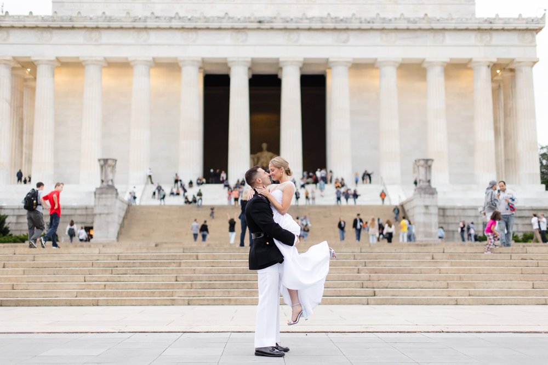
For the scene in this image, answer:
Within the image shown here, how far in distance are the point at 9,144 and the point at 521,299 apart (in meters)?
49.6

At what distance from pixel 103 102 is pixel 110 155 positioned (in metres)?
5.28

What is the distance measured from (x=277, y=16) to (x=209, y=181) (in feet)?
56.6

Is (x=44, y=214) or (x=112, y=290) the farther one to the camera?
(x=44, y=214)

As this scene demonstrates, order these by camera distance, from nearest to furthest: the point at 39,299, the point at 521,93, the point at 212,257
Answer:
the point at 39,299, the point at 212,257, the point at 521,93

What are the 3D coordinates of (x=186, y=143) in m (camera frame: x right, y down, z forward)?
(-7.72, -3.49, 56.03)

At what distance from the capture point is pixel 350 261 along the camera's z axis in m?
21.6

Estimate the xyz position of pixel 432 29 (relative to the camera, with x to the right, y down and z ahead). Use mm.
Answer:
(14131, -13715, 56688)

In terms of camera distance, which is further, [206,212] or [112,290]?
[206,212]

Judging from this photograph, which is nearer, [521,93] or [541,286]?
[541,286]

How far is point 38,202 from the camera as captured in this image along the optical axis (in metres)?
23.5

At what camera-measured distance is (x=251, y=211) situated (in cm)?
951

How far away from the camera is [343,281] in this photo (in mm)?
19766

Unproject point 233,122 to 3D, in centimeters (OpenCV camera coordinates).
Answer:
(-364, -537, 5647)

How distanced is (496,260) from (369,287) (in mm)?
5707

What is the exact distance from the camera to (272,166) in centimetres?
971

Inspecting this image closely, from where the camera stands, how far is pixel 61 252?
2300cm

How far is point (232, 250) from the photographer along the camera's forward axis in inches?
917

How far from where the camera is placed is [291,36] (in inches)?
2234

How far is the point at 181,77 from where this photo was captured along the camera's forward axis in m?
61.5

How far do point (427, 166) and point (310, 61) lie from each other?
21832mm

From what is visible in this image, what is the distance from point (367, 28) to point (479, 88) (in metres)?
11.5

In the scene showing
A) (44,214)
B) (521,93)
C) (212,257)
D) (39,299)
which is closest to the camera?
(39,299)
